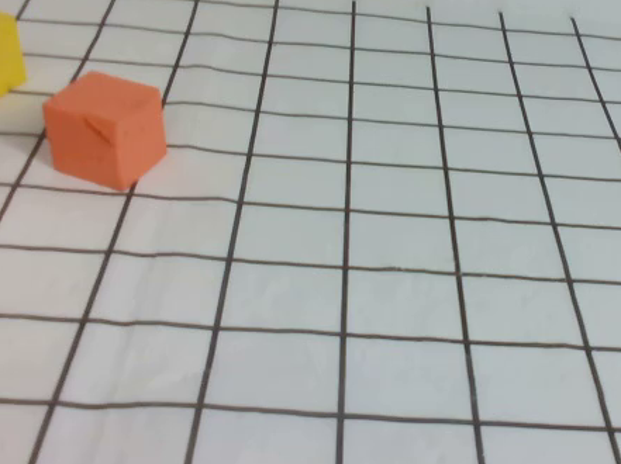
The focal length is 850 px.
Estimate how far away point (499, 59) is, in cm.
48.4
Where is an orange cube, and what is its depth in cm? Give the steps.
Location: (103, 120)
Edges: (90, 181), (118, 78)
Size in the image = √((118 - 90)² + (181 - 78)²) = 107 px
Actual size ≈ 4.6 cm
Distance from the camera = focal length · actual size / size in the image = 850 · 4.6 / 107 = 36.5 cm
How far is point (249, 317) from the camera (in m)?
0.32
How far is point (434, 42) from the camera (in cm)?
49.0
